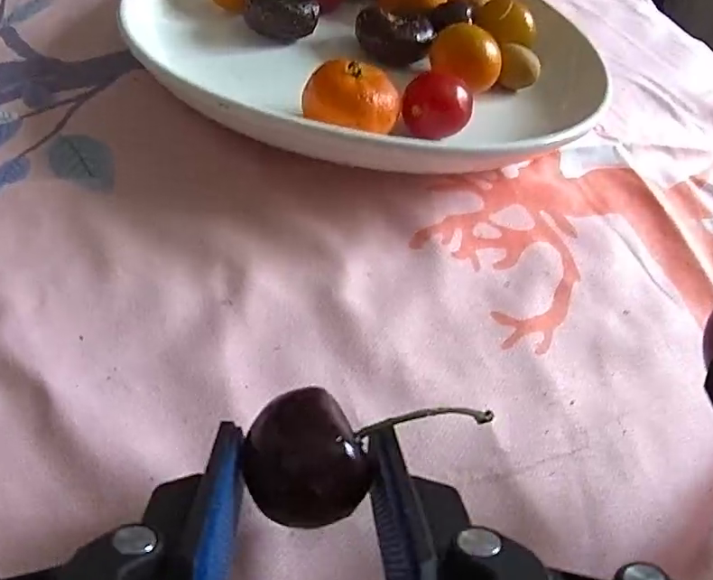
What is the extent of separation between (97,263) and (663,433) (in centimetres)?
20.8

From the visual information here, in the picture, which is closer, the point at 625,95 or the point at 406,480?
the point at 406,480

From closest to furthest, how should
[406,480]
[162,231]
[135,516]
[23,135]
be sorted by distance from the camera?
[406,480] → [135,516] → [162,231] → [23,135]

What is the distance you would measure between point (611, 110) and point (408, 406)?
238 millimetres

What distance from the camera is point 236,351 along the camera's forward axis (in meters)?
0.165

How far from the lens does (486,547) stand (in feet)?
0.255

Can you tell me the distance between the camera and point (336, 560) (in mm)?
131

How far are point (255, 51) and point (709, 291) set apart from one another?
24.9cm

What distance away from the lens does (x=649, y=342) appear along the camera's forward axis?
0.195 meters

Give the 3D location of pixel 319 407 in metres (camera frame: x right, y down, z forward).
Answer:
(-0.008, 0.025, 0.115)

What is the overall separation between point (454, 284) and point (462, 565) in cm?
13.0

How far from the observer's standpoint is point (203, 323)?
169 mm

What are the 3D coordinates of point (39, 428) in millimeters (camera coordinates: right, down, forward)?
(-90, 40, 137)

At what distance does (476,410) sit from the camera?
166mm

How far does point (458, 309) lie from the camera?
19.0 cm

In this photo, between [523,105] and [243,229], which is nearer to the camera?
[243,229]

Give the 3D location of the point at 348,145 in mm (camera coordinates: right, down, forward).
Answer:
(-2, -49, 185)

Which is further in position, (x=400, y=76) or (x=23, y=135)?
(x=400, y=76)

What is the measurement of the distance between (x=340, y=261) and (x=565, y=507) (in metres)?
0.111

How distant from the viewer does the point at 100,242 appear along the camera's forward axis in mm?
181

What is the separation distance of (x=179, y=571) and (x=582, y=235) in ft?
0.679

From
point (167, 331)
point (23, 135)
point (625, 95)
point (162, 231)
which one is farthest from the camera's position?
point (625, 95)

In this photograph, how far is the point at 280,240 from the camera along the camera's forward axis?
19.5 centimetres
